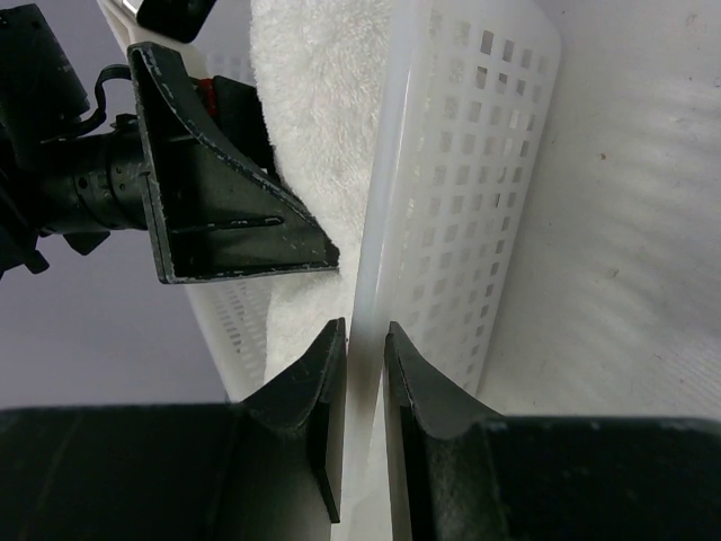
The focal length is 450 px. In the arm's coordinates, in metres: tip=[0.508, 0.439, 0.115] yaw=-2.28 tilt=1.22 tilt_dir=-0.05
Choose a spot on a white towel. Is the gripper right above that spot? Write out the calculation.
White towel: at (319, 51)
Where the gripper would land: (435, 324)
Offset right in the picture ≈ -0.013 m
Offset up in the picture ≈ 0.095 m
Picture right, in the arm's axes = (cos(yaw), sin(yaw)) = (cos(-2.28), sin(-2.28)) = (-0.651, -0.759)
Picture up, in the arm's axes = (-sin(yaw), cos(yaw)) = (0.759, -0.651)
Move = offset right × picture right + offset up × picture up = -0.013 × (-0.651, -0.759) + 0.095 × (0.759, -0.651) = (0.081, -0.052) m
Goal = tip + move = (0.508, 0.439) + (0.081, -0.052) = (0.589, 0.387) m
Distance to move = √(0.081² + (-0.052)²) = 0.096 m
Lined up (within 0.02 m)? 0.096 ≥ 0.02, so no
